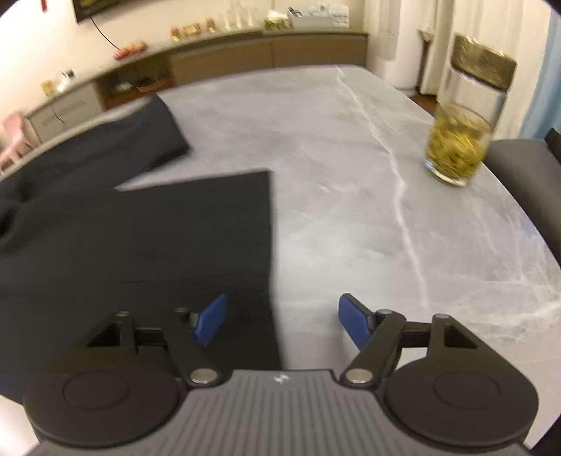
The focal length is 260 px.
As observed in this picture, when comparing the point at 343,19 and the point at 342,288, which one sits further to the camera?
the point at 343,19

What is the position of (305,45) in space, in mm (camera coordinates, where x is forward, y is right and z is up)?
(1283, 156, 1180)

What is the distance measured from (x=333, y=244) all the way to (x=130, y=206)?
176 millimetres

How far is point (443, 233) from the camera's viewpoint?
202 mm

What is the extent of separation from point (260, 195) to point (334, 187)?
0.217ft

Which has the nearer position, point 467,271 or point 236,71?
point 467,271

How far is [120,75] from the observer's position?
1.254m

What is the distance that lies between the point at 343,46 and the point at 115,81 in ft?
5.042

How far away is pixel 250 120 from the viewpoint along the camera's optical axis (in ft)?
0.948

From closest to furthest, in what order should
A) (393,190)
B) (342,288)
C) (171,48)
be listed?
(342,288)
(393,190)
(171,48)

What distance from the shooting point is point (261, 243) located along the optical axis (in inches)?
7.30

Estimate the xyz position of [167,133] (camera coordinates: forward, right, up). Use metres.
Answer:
(0.263, -0.129, 0.120)

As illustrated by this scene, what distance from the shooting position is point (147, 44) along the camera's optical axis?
123.7 centimetres

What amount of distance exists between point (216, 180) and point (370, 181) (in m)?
0.143

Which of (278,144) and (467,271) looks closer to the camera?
(467,271)

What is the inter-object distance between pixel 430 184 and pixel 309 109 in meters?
0.186

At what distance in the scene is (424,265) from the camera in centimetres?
18.2

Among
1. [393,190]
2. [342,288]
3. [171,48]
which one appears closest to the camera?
[342,288]

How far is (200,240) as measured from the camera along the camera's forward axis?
0.187 meters

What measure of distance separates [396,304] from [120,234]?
216mm

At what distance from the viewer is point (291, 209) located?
0.669ft

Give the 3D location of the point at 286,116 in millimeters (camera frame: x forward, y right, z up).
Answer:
(303, 8, 152)

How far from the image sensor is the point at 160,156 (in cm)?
24.0
